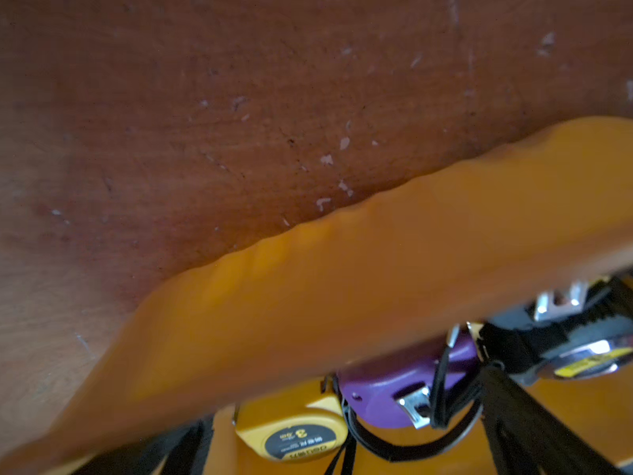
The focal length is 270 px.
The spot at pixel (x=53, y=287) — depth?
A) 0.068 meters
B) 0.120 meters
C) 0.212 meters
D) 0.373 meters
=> B)
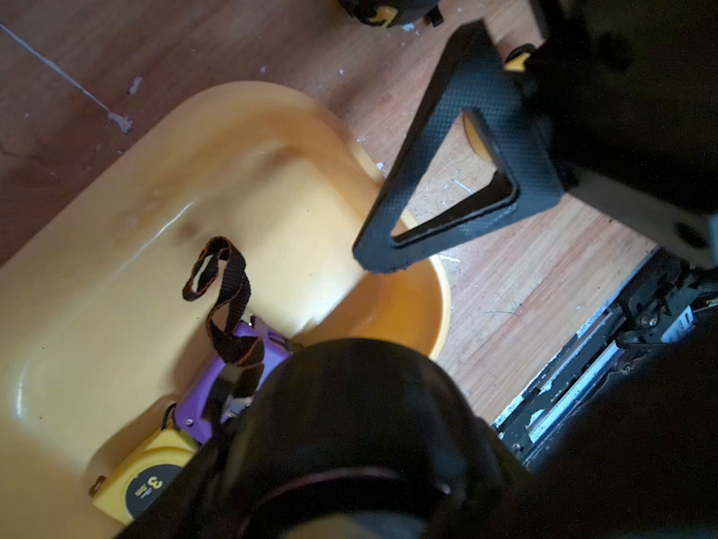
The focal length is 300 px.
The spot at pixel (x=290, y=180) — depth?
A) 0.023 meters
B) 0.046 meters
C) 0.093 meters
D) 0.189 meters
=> D)
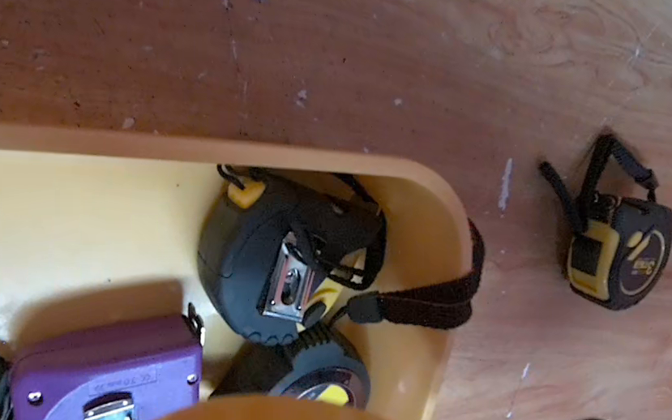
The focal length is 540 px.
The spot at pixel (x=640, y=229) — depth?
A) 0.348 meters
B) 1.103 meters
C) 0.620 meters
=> A)
